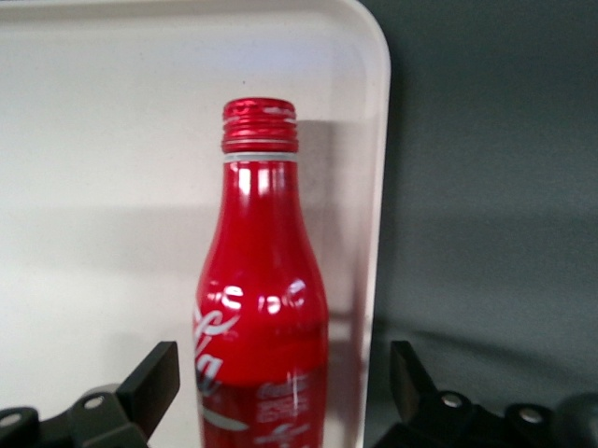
(1) Estimate the camera's range to the cream tray at [113, 140]. [cm] Roughly is fine.
Solution: 18 cm
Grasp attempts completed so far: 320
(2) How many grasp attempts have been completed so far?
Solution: So far, 320 grasp attempts have been completed.
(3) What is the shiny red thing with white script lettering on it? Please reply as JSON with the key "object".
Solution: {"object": "Coca-Cola bottle"}
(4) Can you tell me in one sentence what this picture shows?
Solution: A red Coca-Cola bottle lies on a cream tray with rounded corners, on a dark grey surface, with black gripper fingers reaching in from the bottom.
